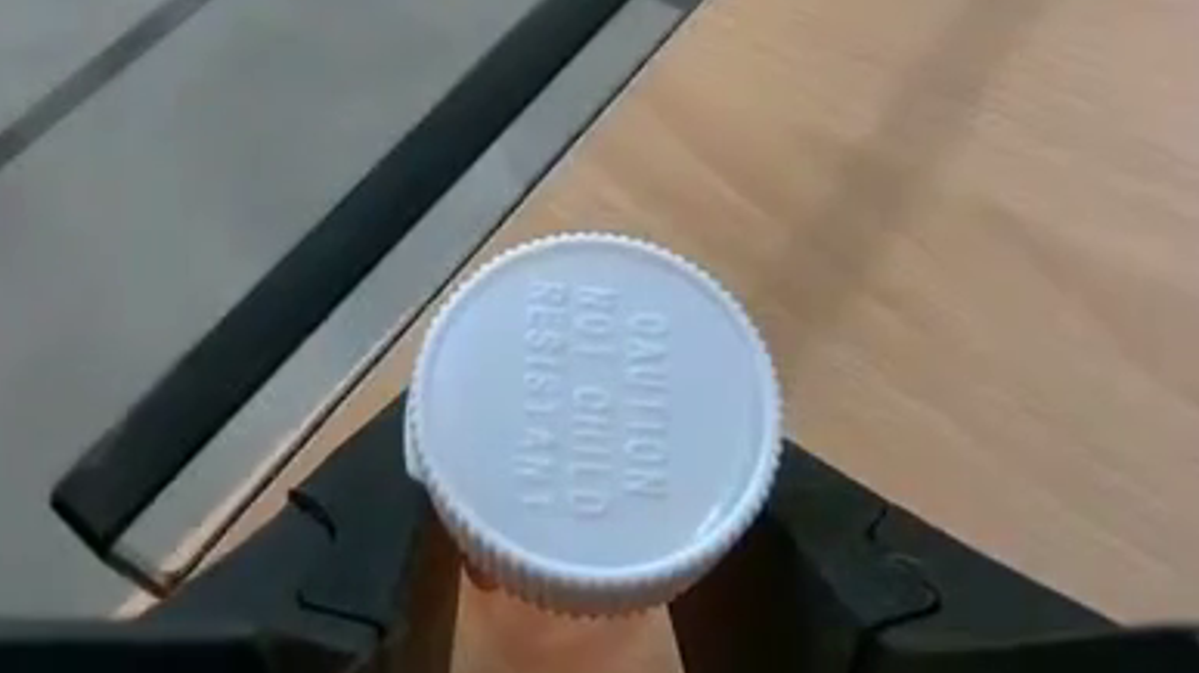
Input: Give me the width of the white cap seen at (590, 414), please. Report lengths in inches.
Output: 1.1
